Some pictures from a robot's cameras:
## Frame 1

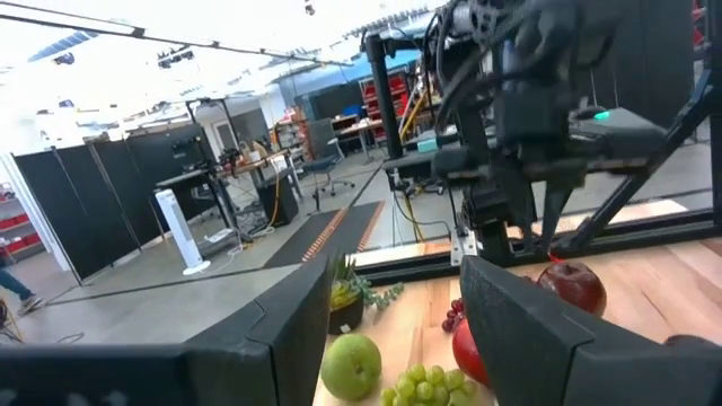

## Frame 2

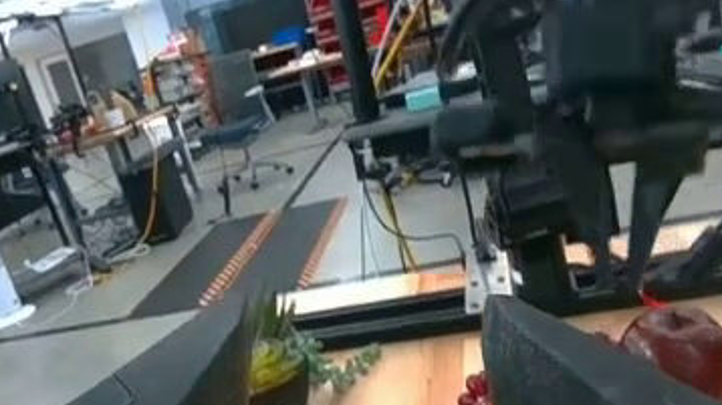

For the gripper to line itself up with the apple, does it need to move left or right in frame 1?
Right.
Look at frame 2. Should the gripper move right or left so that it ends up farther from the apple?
Left.
